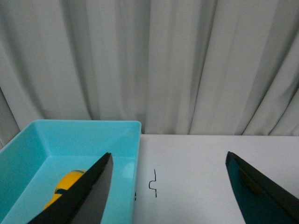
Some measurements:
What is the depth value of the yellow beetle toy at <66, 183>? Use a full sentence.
In this image, the depth of the yellow beetle toy at <66, 183> is roughly 0.339m.
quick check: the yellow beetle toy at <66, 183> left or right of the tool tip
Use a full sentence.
With the gripper as reference, the yellow beetle toy at <66, 183> sits to the left.
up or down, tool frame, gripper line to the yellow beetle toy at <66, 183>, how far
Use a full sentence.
In the tool frame, the up-or-down offset from the tool line to the yellow beetle toy at <66, 183> is 0.209m down.
